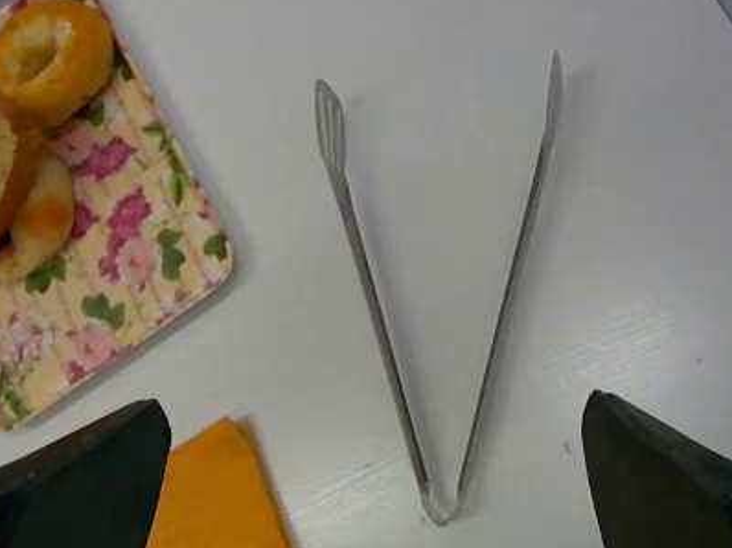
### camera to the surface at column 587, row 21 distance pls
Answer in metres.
Around 0.446 metres

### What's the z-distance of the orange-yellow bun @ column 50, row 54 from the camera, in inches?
Around 20.6 inches

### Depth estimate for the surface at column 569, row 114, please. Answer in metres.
Around 0.435 metres

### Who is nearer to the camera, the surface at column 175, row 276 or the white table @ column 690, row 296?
The white table @ column 690, row 296

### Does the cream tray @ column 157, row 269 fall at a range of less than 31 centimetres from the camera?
No

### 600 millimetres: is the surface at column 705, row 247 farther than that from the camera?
No

